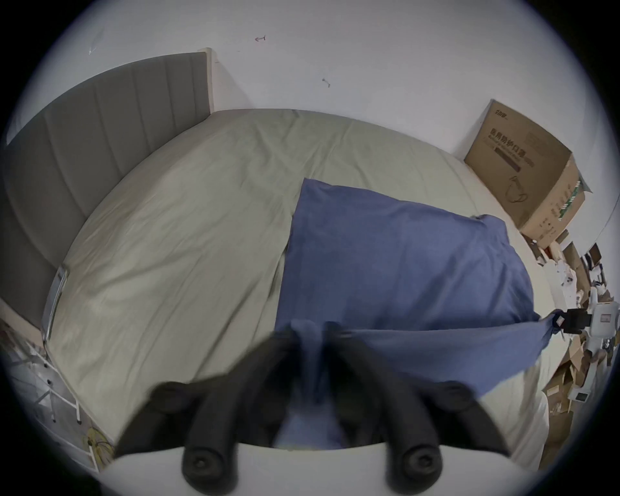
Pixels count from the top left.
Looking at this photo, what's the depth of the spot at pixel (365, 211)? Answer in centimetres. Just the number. 30.4
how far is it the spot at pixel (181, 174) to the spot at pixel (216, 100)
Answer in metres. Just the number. 0.737
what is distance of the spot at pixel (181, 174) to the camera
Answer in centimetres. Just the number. 32.4
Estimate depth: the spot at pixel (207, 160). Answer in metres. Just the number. 0.364
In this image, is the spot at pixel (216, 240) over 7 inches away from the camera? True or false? True
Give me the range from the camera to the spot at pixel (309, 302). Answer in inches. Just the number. 7.8
